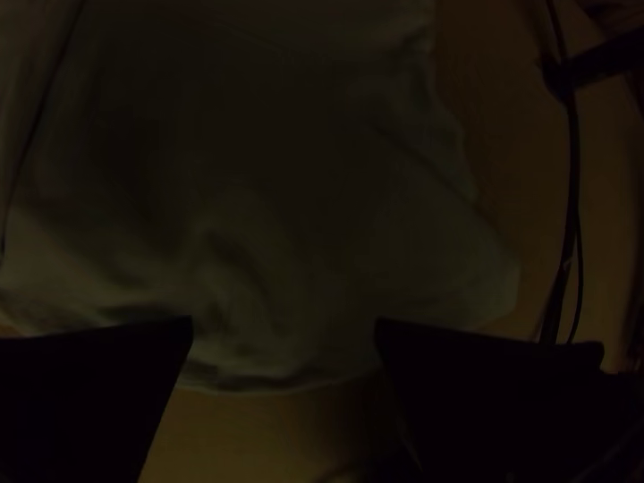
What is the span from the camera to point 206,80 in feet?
0.487

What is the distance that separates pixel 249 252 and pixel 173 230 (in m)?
0.041

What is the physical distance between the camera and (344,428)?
16.1cm

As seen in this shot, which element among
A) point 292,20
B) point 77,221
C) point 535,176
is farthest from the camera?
point 535,176

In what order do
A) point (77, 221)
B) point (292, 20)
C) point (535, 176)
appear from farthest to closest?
1. point (535, 176)
2. point (292, 20)
3. point (77, 221)

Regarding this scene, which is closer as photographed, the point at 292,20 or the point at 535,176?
the point at 292,20

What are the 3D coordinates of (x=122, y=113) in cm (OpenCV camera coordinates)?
(-11.2, -7.5, 13.9)

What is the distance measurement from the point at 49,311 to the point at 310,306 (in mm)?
160

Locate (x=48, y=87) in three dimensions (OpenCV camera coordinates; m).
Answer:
(-0.180, -0.108, 0.127)

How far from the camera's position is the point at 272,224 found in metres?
0.155

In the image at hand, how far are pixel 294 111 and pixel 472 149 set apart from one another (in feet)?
0.375

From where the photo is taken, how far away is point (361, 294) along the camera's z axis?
16.2 cm

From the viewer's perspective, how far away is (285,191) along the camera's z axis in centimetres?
15.6

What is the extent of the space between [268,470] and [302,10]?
294 millimetres

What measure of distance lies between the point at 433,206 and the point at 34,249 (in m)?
0.243

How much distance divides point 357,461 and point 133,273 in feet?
0.583

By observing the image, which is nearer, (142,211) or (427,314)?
(142,211)

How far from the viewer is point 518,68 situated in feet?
0.626

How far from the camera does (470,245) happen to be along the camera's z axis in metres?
0.175

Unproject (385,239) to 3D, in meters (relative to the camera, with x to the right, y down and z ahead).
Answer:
(0.035, -0.001, 0.165)

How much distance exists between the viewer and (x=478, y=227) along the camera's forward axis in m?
0.176

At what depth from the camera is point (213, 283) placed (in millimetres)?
149
